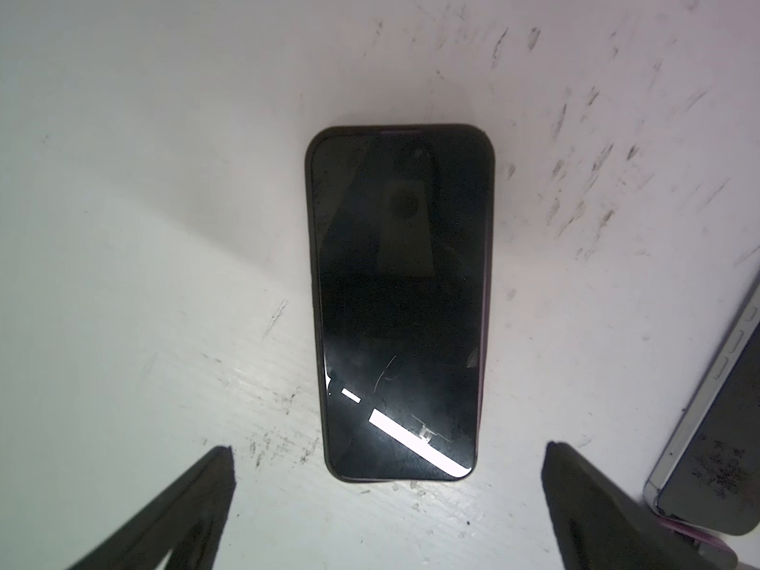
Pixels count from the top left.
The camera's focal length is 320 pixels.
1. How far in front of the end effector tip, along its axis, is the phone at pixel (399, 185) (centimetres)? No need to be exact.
Along the gripper's pointing direction, the phone at pixel (399, 185) lies ahead of the fingertips by 7 centimetres.
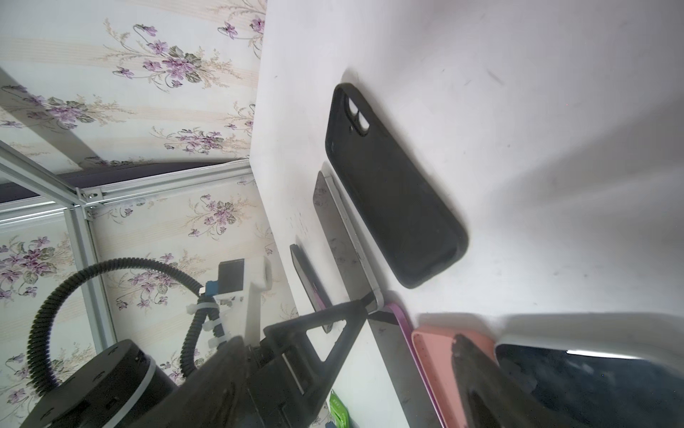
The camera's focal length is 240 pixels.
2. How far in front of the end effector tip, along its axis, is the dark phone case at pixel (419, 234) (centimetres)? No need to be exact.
Along the gripper's pointing direction, the dark phone case at pixel (419, 234) lies ahead of the fingertips by 8 centimetres.
